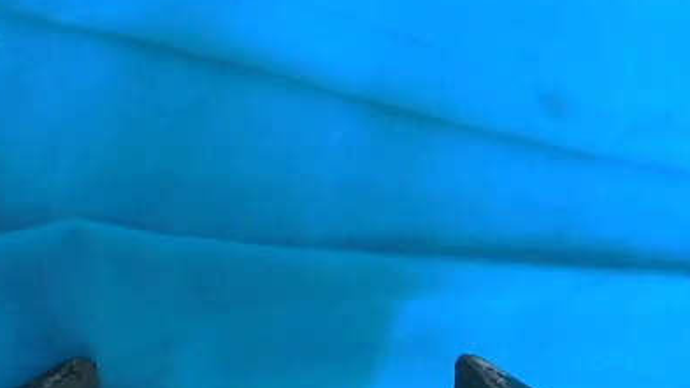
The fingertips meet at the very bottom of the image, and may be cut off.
Would you say the blue cloth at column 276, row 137 is less than 110 mm from the gripper's fingertips? Answer: Yep.
